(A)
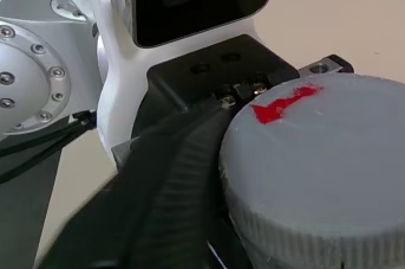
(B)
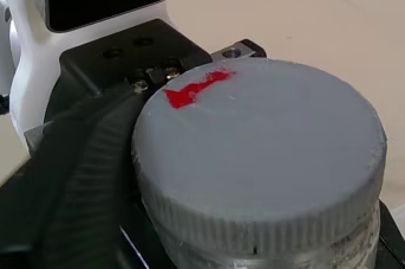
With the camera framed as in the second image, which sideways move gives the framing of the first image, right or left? left
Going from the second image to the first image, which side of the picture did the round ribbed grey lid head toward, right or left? right
